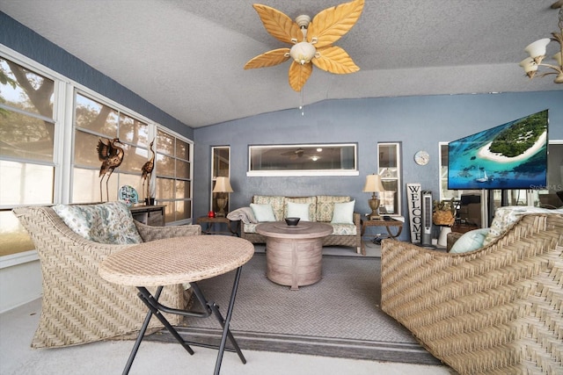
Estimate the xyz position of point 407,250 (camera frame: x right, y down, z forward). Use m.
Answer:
(0.81, 0.41, 1.45)

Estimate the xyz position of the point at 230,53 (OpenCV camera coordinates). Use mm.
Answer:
(-628, -1670, 2783)

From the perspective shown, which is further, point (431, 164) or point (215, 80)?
point (431, 164)

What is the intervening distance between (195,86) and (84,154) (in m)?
1.69

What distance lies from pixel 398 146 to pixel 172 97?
430cm

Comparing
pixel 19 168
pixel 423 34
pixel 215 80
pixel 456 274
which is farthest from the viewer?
pixel 215 80

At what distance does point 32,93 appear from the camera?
2113 mm

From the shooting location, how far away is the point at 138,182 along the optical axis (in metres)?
3.54

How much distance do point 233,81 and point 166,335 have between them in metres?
3.24

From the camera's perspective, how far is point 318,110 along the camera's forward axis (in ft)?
15.6

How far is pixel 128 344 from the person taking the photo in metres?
1.40

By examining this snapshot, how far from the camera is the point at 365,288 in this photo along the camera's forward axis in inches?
87.7

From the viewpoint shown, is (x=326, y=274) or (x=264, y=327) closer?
(x=264, y=327)

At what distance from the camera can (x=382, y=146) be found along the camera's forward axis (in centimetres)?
467

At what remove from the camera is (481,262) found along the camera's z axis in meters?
1.04

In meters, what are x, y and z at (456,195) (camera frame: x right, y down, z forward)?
(3.45, 0.16, 4.41)

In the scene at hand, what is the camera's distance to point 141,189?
11.8 feet

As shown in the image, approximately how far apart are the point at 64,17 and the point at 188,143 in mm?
3119

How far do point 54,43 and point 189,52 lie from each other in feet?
4.10

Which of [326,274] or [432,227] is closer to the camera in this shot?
[326,274]

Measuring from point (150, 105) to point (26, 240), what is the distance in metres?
2.48

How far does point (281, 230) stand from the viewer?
232cm

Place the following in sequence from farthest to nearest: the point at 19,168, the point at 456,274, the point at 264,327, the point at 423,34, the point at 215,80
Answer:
the point at 215,80
the point at 423,34
the point at 19,168
the point at 264,327
the point at 456,274
